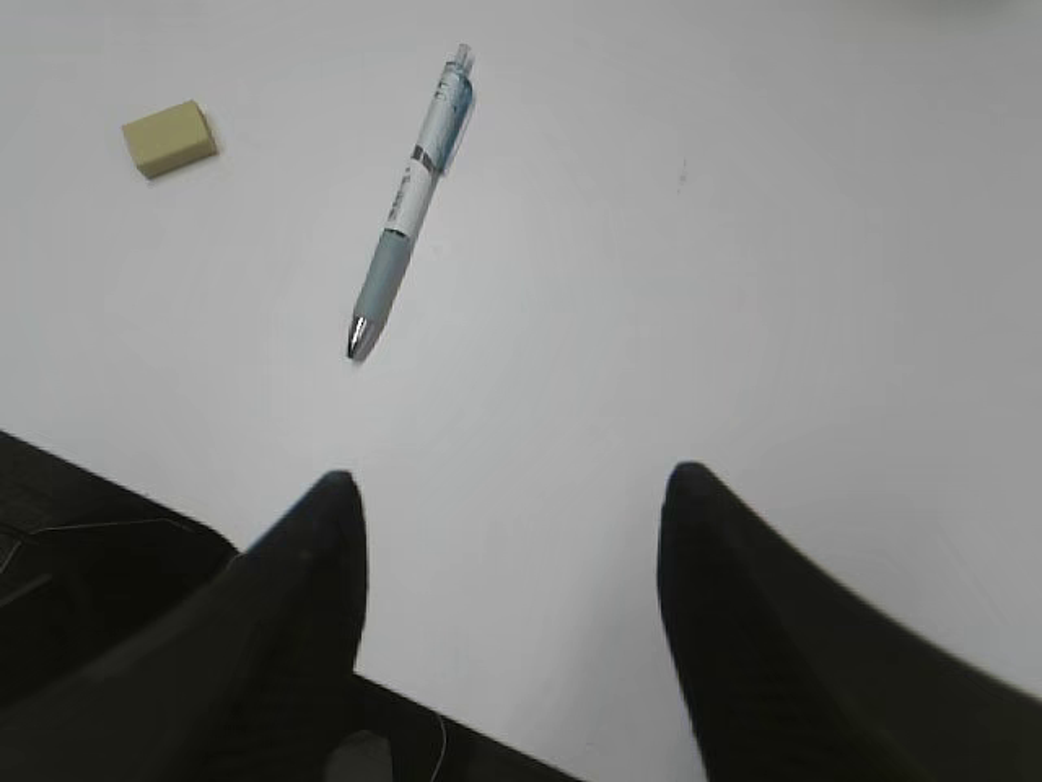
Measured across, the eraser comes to 3.3 centimeters.
